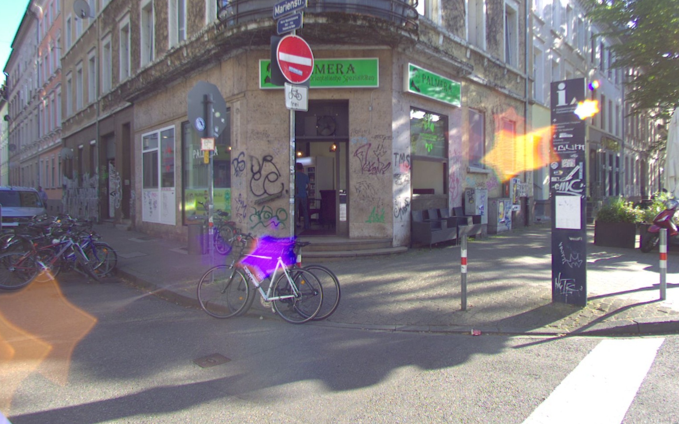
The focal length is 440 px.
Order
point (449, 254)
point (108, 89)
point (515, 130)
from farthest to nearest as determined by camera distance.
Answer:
point (108, 89)
point (515, 130)
point (449, 254)

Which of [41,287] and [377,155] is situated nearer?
[41,287]

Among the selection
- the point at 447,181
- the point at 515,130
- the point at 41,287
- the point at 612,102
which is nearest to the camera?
the point at 41,287

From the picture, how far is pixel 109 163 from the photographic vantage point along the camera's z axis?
19035 mm

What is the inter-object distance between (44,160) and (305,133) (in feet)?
92.3

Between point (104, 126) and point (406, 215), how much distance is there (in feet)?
47.1

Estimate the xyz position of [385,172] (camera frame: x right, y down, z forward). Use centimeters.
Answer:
(97, -81, 927)

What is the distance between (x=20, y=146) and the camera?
130 feet

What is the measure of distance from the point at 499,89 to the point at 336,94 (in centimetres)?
673

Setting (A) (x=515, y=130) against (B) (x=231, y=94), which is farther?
(A) (x=515, y=130)

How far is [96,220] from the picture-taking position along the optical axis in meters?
18.9

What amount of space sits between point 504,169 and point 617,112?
798 inches

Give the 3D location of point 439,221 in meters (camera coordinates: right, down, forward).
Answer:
(2.37, 0.21, 10.48)

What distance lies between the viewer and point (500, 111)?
13.9m

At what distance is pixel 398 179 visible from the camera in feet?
30.9

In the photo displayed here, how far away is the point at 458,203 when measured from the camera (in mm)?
11631

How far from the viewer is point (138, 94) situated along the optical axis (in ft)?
44.4

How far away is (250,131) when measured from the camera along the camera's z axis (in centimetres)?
925

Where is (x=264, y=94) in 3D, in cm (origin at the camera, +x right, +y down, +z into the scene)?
(-159, -241, 923)

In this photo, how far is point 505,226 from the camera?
1326 centimetres

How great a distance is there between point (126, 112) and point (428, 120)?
11146 mm

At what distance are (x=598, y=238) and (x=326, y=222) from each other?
806 cm
